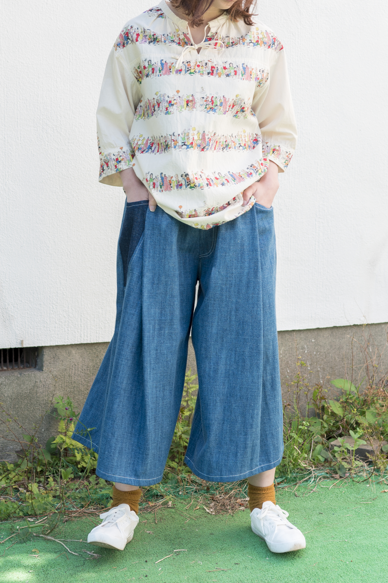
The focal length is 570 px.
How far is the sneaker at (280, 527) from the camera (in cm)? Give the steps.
Edge pixels: (263, 502), (296, 550)
True size across the line of sight ≈ 15.9 cm
Size in the image = √((296 − 263)² + (550 − 502)²) = 58 px
Depth = focal length × true size / size in the image = 570 × 15.9 / 58 = 156.3 cm
